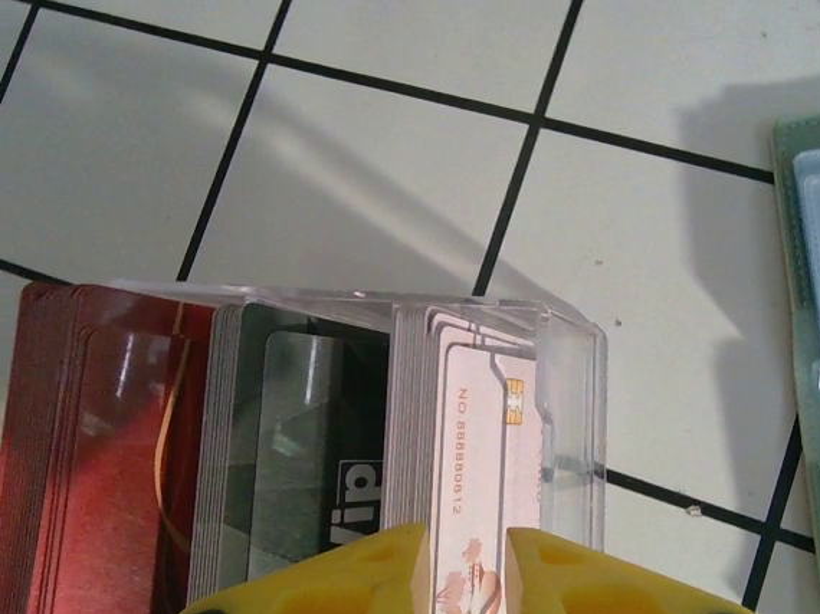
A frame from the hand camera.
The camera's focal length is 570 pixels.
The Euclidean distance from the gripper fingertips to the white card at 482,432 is 3.9 centimetres.
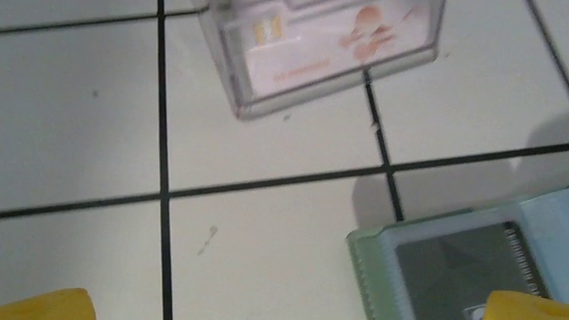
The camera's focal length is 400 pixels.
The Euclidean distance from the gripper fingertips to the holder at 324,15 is 12.6 centimetres.
